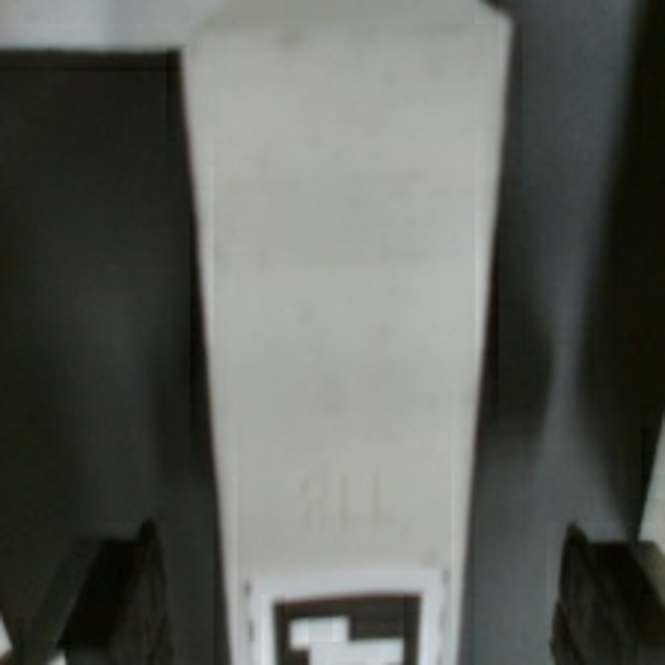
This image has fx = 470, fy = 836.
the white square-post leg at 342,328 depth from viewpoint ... 0.05 metres
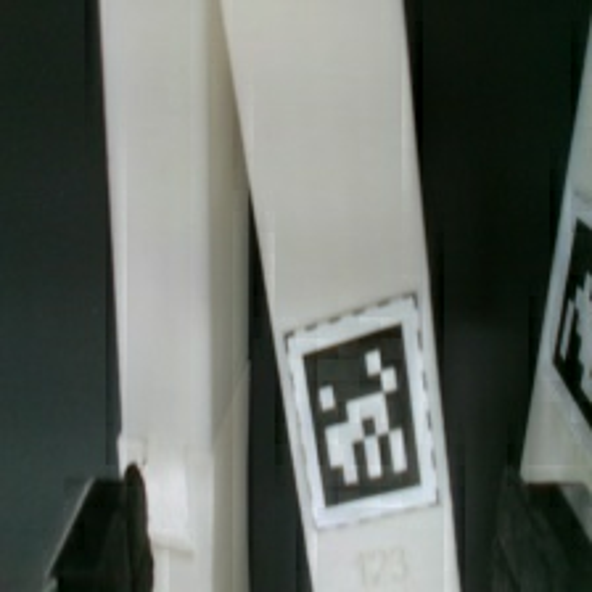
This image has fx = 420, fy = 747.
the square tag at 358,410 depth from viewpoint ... 0.08 metres
